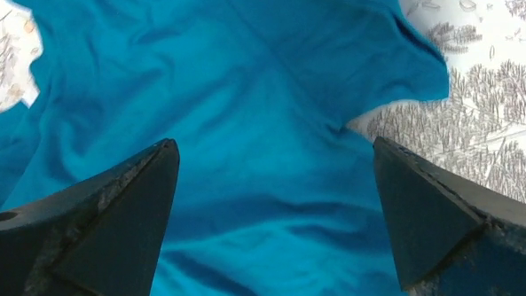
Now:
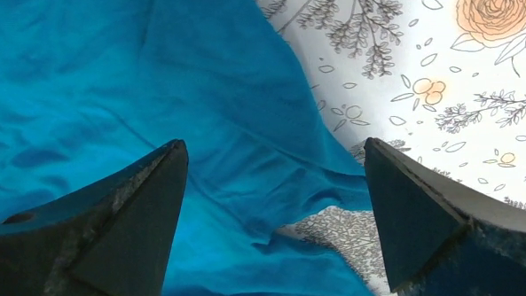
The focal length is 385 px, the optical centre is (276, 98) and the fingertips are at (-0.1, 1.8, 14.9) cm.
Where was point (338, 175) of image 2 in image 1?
[411, 62]
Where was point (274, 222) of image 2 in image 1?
[348, 111]
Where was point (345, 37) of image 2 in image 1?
out of view
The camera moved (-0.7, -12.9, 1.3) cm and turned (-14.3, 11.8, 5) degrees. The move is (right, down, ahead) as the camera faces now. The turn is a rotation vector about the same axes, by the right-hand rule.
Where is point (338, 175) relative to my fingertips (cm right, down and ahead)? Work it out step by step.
In image 1: (411, 62)
Lens distortion: small
Without the rotation = (411, 62) rotated by (14.3, -11.8, -5) degrees = (324, -44)
Parallax in y = -44 - 175 = -219 px
Pixels from centre = -44 - 98 = -142 px
Depth = (focal length × move down - pixels from centre × move ahead) / parallax = (385 × (-12.9) - (-142) × 1.3) / (-219) = (-4966.5 - (-184.6)) / (-219) = -4781.9 / (-219) = 21.8 cm
Right of the camera = (x - centre x) × depth / focal length = (338 - 276) × 21.8 / 385 = 3.5 cm
Down from the camera = (y - centre y) × depth / focal length = (175 - 98) × 21.8 / 385 = 4.4 cm
Offset = (right, down, depth) - fingertips = (3.5, 4.4, 21.8) - (-0.1, 1.8, 14.9) = (3.6, 2.6, 6.9) cm
If I closed now, would that point be between the fingertips? no
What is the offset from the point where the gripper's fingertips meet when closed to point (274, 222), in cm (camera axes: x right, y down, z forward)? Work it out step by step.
In image 1: (348, 111)
Lens distortion: small
Without the rotation = (348, 111) rotated by (14.3, -11.8, -5) degrees = (265, 11)
Parallax in y = 11 - 222 = -211 px
Pixels from centre = 11 - 98 = -87 px
Depth = (focal length × move down - pixels from centre × move ahead) / parallax = (385 × (-12.9) - (-87) × 1.3) / (-211) = (-4966.5 - (-113.1)) / (-211) = -4853.4 / (-211) = 23.0 cm
Right of the camera = (x - centre x) × depth / focal length = (274 - 276) × 23.0 / 385 = -0.1 cm
Down from the camera = (y - centre y) × depth / focal length = (222 - 98) × 23.0 / 385 = 7.4 cm
Offset = (right, down, depth) - fingertips = (-0.1, 7.4, 23.0) - (-0.1, 1.8, 14.9) = (0.0, 5.6, 8.1) cm
If I closed now, would that point be between the fingertips? no
